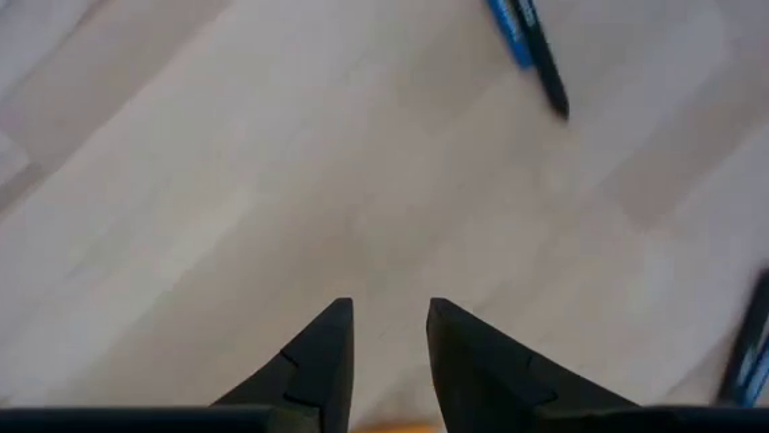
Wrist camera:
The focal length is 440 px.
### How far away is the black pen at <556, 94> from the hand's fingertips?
I'd put it at 227 millimeters.

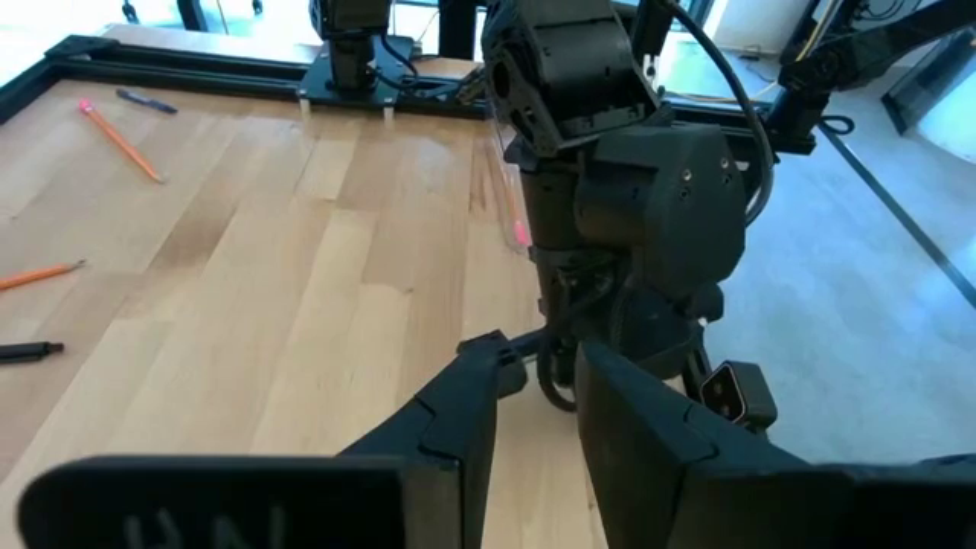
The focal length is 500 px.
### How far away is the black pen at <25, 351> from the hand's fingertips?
I'd put it at 436 millimeters.

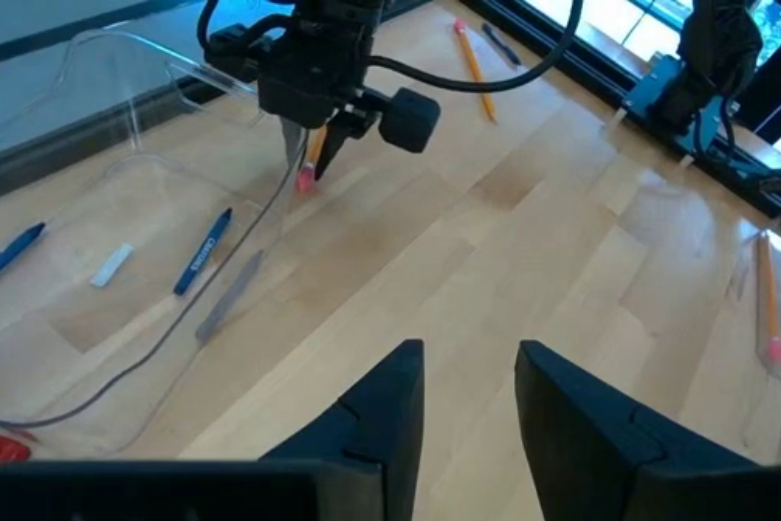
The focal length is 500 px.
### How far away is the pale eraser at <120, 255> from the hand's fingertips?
I'd put it at 357 millimeters.

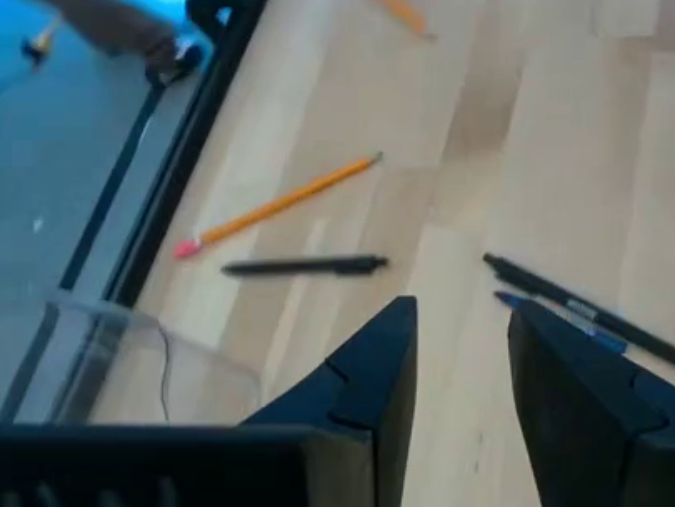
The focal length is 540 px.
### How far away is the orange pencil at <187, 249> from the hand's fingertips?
I'd put it at 407 millimeters.

